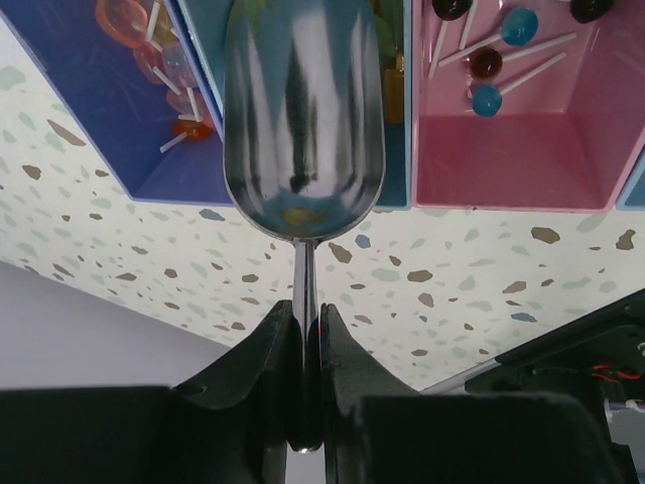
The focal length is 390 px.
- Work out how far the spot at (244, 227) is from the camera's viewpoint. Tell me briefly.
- It's 12.6 inches away.
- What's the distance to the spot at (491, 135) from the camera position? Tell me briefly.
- The depth is 7.3 inches.
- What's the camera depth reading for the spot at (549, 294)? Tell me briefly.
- 11.9 inches or so.
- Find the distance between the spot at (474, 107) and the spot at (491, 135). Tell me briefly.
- About 0.7 inches apart.
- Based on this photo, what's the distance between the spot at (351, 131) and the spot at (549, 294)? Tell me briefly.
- I get 10.0 inches.
